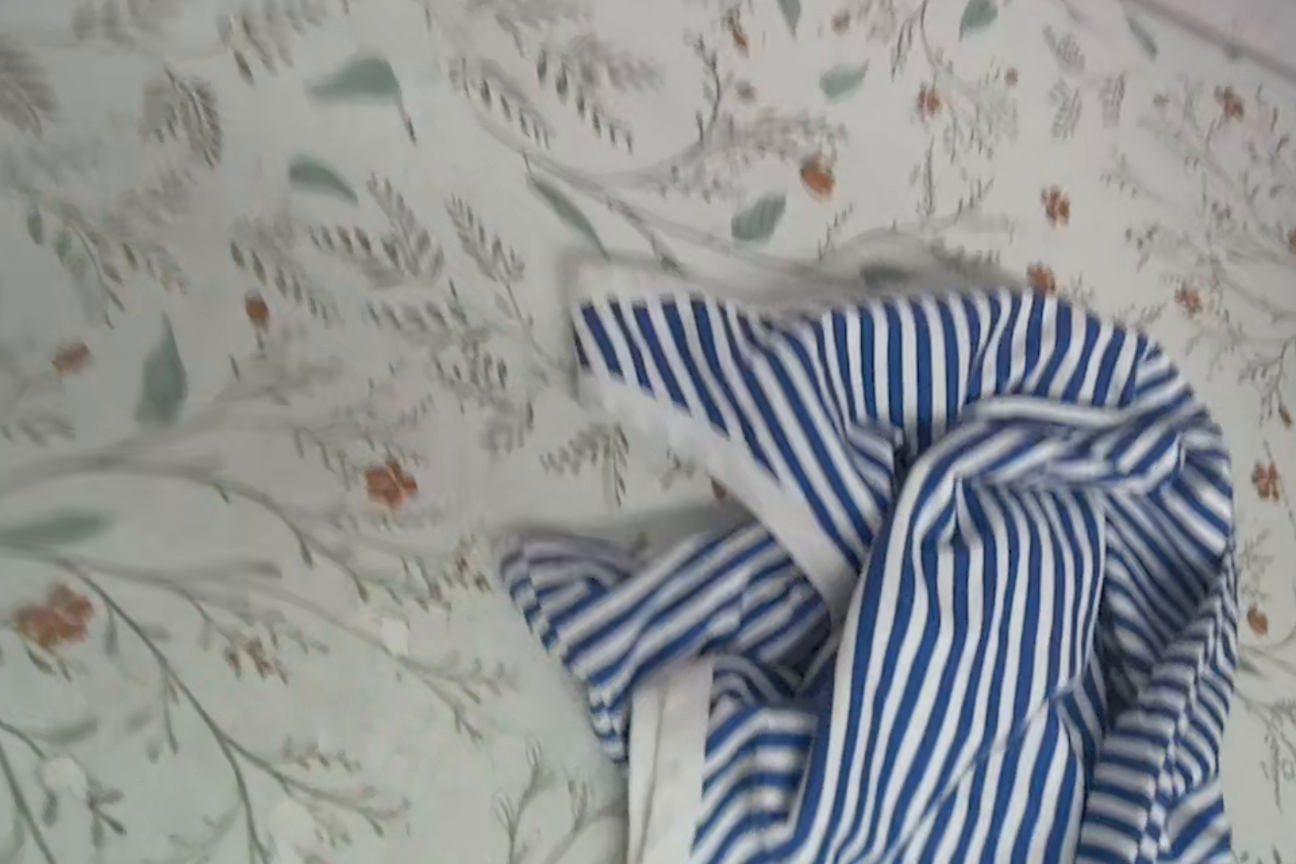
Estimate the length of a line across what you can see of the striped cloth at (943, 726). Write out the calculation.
True size ≈ 20.5 cm
Endpoints: (592, 718), (1221, 734)
Apparent size = √((1221 − 592)² + (734 − 718)²) = 629 px
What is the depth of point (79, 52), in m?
0.28
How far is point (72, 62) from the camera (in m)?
0.28
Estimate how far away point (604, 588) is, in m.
0.28
